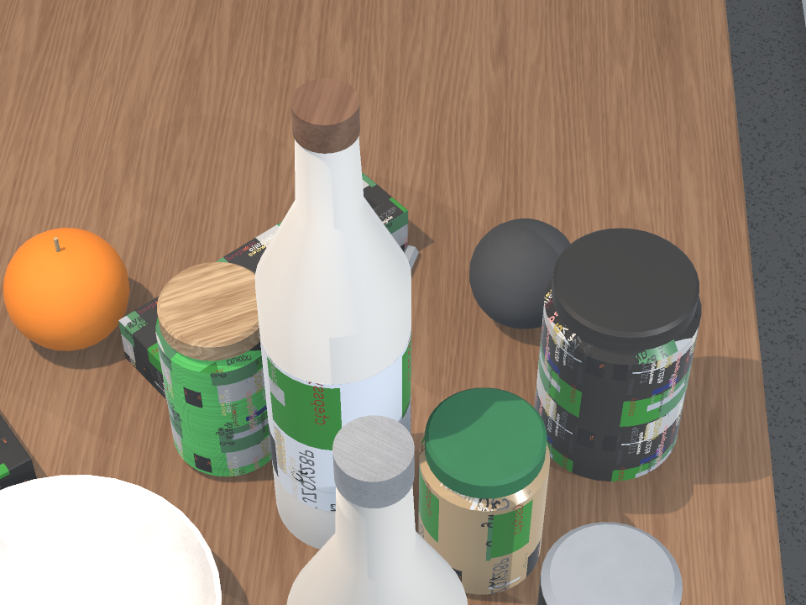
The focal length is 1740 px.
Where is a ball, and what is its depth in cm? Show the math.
Position in the image: (515, 270)
Edges: (496, 321), (531, 219)
Apparent size = sqrt((531 - 496)^2 + (321 - 219)^2) = 108 px
Real size ≈ 6.4 cm
Distance from the camera = focal length * real size / apparent size = 1740 * 6.4 / 108 = 103.1 cm
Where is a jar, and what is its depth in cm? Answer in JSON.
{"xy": [484, 486], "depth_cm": 86.6}
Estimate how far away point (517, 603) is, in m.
0.941
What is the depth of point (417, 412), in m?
1.025
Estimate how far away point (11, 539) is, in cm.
94.5
